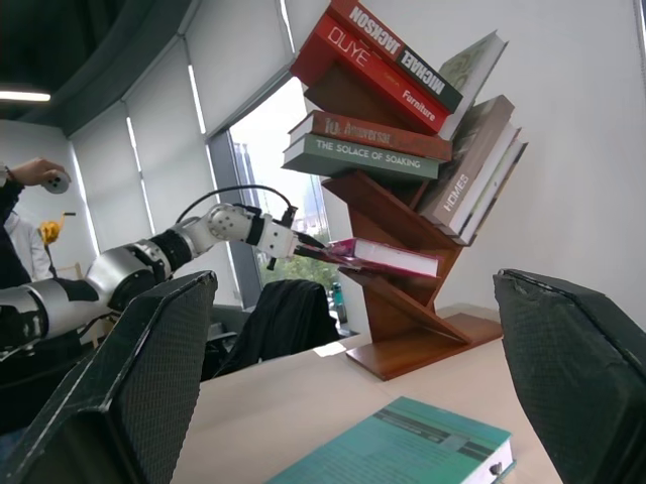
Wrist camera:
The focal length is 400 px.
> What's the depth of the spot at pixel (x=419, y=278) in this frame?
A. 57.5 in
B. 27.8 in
B.
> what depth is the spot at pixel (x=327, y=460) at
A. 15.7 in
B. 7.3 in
A.
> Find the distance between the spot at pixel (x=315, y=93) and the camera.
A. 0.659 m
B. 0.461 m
A.
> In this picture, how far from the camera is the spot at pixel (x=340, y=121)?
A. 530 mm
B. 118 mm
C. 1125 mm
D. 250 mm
A.
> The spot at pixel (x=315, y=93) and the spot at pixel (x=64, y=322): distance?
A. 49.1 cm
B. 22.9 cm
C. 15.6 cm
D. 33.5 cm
A.
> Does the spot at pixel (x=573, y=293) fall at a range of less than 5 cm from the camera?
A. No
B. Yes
A.
